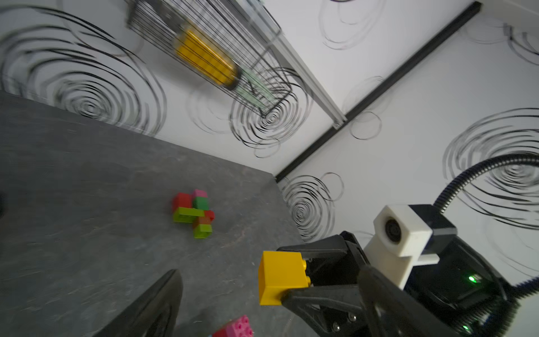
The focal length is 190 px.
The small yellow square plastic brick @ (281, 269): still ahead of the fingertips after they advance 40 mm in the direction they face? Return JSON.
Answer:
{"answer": true}
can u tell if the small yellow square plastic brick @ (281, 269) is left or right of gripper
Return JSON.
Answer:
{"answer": "right"}
